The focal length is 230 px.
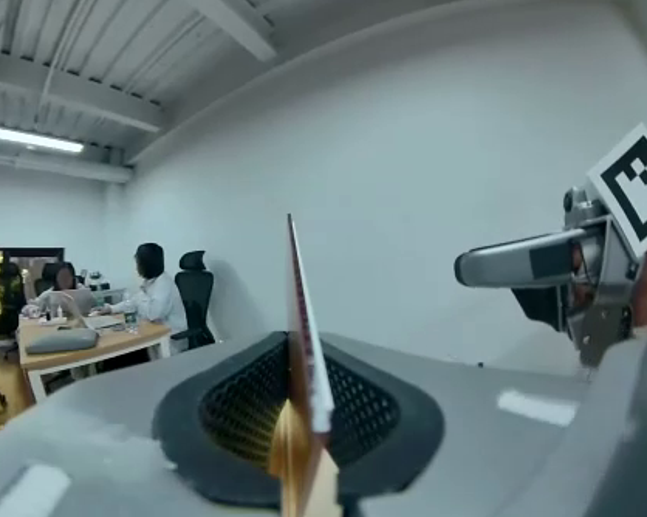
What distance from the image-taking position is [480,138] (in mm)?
1093

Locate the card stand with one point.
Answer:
(301,338)

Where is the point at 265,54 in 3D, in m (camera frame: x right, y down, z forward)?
(-0.383, -1.485, 1.282)

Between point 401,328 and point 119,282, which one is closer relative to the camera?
point 401,328

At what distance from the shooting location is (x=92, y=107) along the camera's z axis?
1.244 metres

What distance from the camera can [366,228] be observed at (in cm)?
141.7

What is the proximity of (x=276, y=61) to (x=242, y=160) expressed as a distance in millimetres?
841

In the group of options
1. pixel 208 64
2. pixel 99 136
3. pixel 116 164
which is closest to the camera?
pixel 208 64

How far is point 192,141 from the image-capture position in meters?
1.939

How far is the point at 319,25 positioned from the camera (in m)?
1.178

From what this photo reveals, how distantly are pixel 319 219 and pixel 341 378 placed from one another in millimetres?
1466

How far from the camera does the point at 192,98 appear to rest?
1.733 metres

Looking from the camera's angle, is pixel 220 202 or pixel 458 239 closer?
pixel 458 239

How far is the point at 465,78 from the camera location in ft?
3.432

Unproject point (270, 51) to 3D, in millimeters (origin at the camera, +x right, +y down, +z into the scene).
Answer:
(-343, -1491, 1263)

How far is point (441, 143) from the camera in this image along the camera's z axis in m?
1.179

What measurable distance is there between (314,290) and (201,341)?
962 mm

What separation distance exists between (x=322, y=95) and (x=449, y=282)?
144.4 cm
